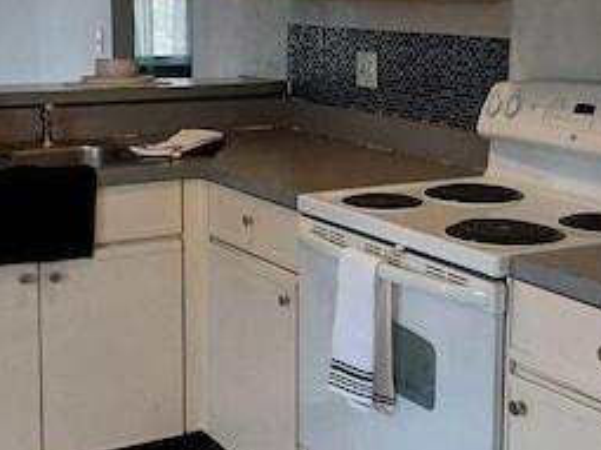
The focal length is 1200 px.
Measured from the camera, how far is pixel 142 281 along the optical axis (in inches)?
125

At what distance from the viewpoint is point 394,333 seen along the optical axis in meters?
2.37

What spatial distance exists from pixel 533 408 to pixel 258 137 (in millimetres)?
1798

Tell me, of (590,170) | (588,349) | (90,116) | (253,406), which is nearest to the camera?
(588,349)

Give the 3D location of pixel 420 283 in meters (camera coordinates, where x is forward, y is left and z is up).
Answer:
(2.23, -0.22, -0.11)

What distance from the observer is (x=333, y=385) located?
8.22 feet

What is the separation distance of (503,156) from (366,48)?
0.77 m

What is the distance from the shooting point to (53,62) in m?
6.23

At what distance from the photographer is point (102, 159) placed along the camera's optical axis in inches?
138

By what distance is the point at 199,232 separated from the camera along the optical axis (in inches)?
126

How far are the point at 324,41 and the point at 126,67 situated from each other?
2.19 feet

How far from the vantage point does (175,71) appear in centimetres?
610

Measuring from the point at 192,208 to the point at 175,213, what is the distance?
0.15 feet

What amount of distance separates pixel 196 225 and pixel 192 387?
17.9 inches

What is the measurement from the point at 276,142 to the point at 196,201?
1.53 feet

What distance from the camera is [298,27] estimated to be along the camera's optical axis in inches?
148

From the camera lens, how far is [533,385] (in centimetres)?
205

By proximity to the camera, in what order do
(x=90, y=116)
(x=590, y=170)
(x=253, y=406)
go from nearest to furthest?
(x=590, y=170) → (x=253, y=406) → (x=90, y=116)

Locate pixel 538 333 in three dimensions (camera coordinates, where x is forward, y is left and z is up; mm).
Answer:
(2028, -404, -184)

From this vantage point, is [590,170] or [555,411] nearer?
[555,411]

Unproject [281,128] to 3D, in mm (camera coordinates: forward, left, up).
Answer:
(3855, 60, 312)

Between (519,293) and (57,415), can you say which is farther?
(57,415)

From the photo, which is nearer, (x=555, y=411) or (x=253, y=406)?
(x=555, y=411)
